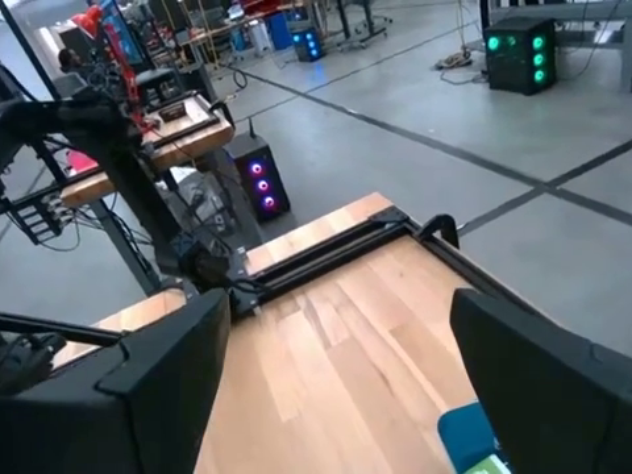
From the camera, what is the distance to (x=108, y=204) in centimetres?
188.4

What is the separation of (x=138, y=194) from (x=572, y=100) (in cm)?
323.5

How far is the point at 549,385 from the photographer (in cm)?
7.2

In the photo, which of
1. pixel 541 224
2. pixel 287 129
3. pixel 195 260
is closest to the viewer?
pixel 195 260

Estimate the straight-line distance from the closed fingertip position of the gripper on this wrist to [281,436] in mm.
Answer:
486

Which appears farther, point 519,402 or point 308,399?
point 308,399

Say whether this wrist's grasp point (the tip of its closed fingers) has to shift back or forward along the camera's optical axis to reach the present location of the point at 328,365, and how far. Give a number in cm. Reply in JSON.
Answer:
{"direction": "forward", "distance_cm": 49.6}

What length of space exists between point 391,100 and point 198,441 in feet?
13.939

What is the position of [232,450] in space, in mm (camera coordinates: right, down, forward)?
(-105, 269, 536)

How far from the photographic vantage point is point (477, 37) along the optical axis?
4.624 metres

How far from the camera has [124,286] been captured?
2549 mm

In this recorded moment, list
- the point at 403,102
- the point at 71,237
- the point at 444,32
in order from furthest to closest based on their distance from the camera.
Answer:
1. the point at 444,32
2. the point at 403,102
3. the point at 71,237

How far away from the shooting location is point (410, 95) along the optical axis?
13.147ft

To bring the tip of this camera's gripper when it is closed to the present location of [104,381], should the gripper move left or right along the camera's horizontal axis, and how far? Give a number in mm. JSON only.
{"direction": "left", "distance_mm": 38}

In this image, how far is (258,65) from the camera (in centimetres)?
676.6

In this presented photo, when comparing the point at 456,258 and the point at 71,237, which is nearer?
the point at 456,258

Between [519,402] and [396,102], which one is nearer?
[519,402]

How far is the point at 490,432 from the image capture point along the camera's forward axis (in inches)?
17.17

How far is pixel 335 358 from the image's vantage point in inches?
24.04

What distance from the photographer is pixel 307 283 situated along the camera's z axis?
2.540 ft

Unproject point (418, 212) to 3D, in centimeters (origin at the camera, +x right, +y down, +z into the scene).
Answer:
(56.5, -13.7, 239.3)

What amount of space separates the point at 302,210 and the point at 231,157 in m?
0.576

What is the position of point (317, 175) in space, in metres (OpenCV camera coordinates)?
(0.012, -0.454, 3.163)

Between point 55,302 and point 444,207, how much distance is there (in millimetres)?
2417

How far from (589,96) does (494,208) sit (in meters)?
1.447

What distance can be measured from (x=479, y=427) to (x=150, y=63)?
10.751 ft

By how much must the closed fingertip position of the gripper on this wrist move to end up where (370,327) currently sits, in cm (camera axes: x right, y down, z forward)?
(7.3, 11.6, 53.2)
